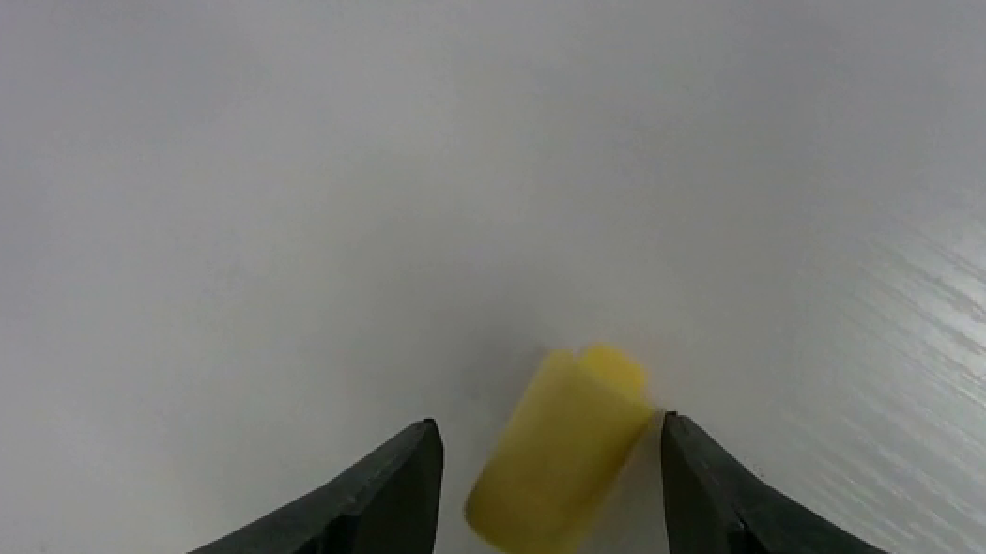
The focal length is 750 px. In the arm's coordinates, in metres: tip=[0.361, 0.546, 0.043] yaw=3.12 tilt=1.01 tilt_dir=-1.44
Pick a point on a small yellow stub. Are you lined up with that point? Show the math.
Small yellow stub: at (583, 414)
Spot straight below the gripper: (550, 435)
Error right in the picture ≈ 0.008 m
Error up in the picture ≈ 0.004 m
Picture right, in the arm's axes = (cos(yaw), sin(yaw)) = (cos(3.12), sin(3.12)) = (-1.000, 0.022)
Picture up, in the arm's axes = (-sin(yaw), cos(yaw)) = (-0.022, -1.000)
Move = error right × picture right + error up × picture up = 0.008 × (-1.000, 0.022) + 0.004 × (-0.022, -1.000) = (-0.008, -0.004) m
Target = tip + move = (0.361, 0.546) + (-0.008, -0.004) = (0.353, 0.542) m
Distance to move = √((-0.008)² + (-0.004)²) = 0.009 m
Lined up (within 0.02 m)? 0.009 < 0.02, so yes
